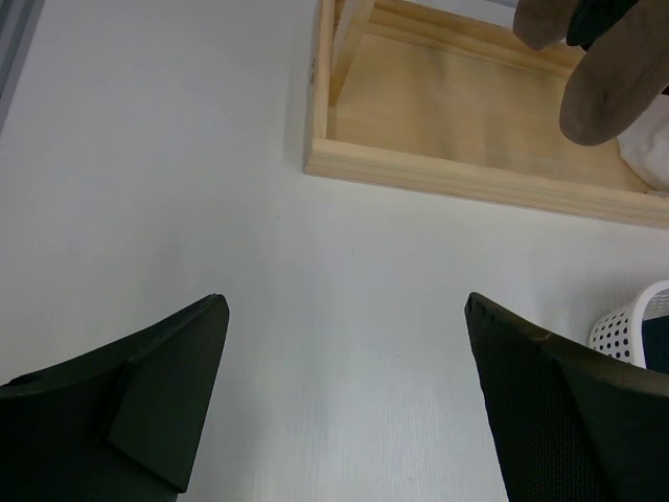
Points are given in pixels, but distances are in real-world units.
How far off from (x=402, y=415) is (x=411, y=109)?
359 millimetres

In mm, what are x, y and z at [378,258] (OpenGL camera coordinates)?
(42, -8, -441)

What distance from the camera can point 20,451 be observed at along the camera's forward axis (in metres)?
0.059

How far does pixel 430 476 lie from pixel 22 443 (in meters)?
0.396

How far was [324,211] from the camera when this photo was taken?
443 millimetres

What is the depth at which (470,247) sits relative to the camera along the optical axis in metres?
0.473

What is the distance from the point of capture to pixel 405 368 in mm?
410

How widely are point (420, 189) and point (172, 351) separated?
40.7cm

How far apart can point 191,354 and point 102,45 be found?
0.467 m

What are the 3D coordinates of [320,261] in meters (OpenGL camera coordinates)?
(-0.020, -0.011, -0.424)

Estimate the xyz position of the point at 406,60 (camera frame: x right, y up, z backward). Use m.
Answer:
(0.087, 0.252, -0.535)

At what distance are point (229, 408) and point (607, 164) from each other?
1.900 feet

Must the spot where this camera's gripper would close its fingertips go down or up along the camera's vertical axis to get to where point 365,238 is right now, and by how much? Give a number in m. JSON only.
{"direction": "up", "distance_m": 0.033}

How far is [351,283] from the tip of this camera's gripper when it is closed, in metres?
0.276

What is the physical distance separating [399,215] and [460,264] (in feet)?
0.288

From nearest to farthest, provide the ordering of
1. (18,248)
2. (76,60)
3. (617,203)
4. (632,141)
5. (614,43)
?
(614,43), (18,248), (76,60), (617,203), (632,141)

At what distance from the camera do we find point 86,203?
0.386 metres

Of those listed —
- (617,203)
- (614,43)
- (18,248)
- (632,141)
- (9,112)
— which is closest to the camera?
(614,43)

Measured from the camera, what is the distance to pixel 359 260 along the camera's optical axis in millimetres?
434

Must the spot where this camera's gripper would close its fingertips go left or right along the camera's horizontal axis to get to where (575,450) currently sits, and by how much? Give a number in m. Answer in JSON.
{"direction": "right", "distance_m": 0.044}

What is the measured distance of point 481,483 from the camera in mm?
391

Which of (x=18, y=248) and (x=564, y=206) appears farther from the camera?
(x=564, y=206)

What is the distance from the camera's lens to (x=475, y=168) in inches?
17.60

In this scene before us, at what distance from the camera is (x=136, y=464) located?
87 mm

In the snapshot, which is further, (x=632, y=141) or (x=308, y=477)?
(x=632, y=141)

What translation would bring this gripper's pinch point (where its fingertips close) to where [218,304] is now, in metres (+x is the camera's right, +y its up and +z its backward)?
(-0.043, 0.001, 0.008)

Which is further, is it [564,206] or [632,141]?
[632,141]
